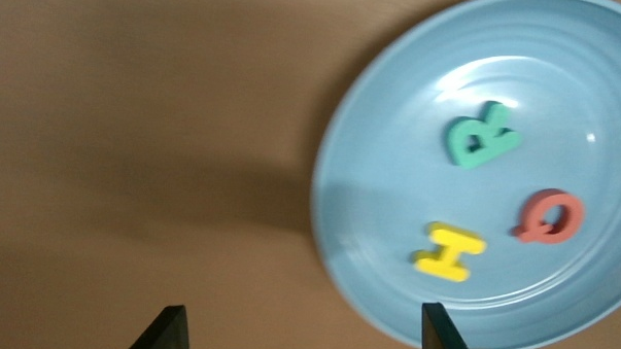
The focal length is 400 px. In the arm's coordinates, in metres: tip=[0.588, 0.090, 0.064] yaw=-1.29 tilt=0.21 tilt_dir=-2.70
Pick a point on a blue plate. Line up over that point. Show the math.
Blue plate: at (360, 214)
Going straight down, the gripper lands at: (307, 232)
Error right in the image ≈ 0.029 m
Error up in the image ≈ 0.014 m
Image right, in the arm's axes = (cos(yaw), sin(yaw)) = (cos(-1.29), sin(-1.29)) = (0.277, -0.961)
Image up, in the arm's axes = (-sin(yaw), cos(yaw)) = (0.961, 0.277)
Move = error right * image right + error up * image up = 0.029 * (0.277, -0.961) + 0.014 * (0.961, 0.277) = (0.021, -0.024) m
Goal = tip + move = (0.588, 0.090) + (0.021, -0.024) = (0.609, 0.066) m
Distance to move = sqrt(0.021^2 + (-0.024)^2) = 0.032 m
Lined up before moving (within 0.02 m)? 0.032 >= 0.02, so no
